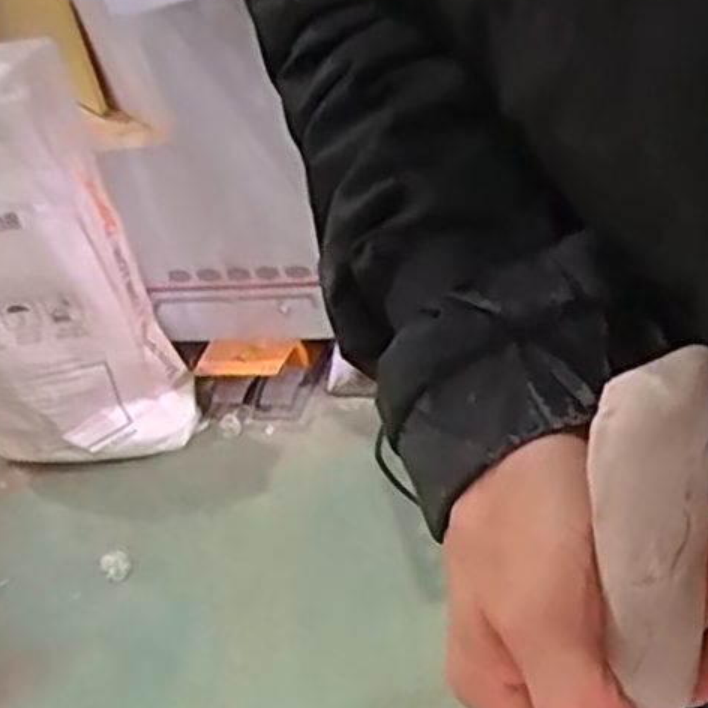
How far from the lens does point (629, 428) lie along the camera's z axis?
0.703 ft

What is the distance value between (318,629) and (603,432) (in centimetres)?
125.0

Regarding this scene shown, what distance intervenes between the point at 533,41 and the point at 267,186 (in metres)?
1.509

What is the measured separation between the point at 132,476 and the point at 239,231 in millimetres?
474

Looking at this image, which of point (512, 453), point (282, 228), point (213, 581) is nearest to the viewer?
point (512, 453)

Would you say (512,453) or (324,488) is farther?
(324,488)

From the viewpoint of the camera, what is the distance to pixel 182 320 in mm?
1844

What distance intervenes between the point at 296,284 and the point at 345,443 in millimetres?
304

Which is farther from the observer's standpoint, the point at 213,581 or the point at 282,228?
the point at 282,228

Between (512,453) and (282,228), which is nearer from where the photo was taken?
(512,453)

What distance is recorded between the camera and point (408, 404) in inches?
10.95

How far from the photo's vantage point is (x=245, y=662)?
137.7 centimetres

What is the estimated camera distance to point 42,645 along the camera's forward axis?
4.784 feet

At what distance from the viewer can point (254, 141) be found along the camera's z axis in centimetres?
166.1

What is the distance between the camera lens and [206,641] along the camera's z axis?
1.420 meters

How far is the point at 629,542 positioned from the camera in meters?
0.224

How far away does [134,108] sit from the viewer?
1.804m

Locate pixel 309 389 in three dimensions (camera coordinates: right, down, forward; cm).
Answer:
(-7.9, 7.3, 184.3)

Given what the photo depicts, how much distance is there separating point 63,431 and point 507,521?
61.96 inches

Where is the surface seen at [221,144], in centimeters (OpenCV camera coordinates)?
(-21.7, -34.8, 168.8)

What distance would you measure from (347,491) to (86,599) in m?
0.447

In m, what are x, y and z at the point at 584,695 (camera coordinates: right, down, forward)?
(0.058, 0.086, 0.227)

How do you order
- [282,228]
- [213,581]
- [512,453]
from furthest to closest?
[282,228]
[213,581]
[512,453]
